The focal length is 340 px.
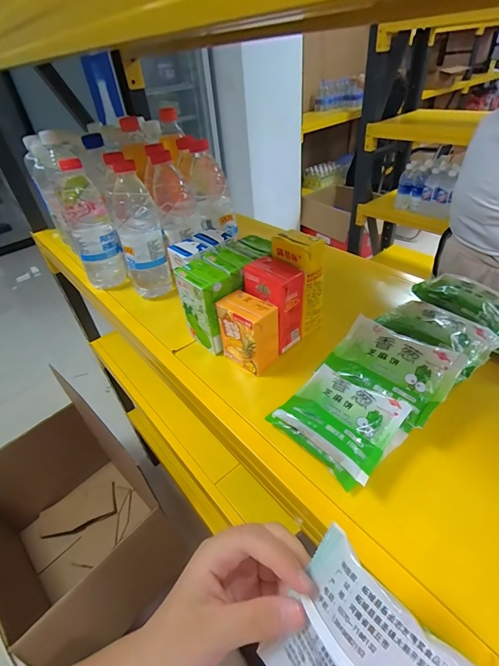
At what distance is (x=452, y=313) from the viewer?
0.407 metres

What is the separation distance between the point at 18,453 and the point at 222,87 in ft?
8.324

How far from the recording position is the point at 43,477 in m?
1.371

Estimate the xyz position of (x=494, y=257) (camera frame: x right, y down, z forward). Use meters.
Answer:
(0.779, -0.239, 1.091)

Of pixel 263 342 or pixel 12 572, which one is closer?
pixel 263 342

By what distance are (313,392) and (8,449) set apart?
131.6 centimetres

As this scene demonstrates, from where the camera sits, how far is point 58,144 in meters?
0.567

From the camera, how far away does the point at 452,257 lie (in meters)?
1.242

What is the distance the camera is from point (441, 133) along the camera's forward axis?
1.727 meters

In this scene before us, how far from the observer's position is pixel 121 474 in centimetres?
160.2

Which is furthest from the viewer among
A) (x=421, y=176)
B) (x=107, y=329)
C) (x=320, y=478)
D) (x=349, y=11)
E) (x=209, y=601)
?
(x=421, y=176)

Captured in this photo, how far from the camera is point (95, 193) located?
23.36 inches

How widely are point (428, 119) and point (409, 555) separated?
2.044 metres

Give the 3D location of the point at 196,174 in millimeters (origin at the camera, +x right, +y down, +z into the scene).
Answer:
(-86, -257, 557)

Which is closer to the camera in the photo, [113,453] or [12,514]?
[12,514]

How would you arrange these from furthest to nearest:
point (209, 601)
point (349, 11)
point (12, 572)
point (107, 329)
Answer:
point (12, 572) → point (107, 329) → point (349, 11) → point (209, 601)

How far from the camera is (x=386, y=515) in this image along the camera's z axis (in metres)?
0.288

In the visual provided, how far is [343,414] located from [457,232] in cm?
116.1

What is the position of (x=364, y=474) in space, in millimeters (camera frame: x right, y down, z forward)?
(97, 119, 289)

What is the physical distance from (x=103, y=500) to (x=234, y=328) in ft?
4.567

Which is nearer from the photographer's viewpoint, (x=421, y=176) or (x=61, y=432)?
(x=61, y=432)

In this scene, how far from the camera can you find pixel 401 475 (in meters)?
0.311

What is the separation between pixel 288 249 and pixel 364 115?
67.44 inches
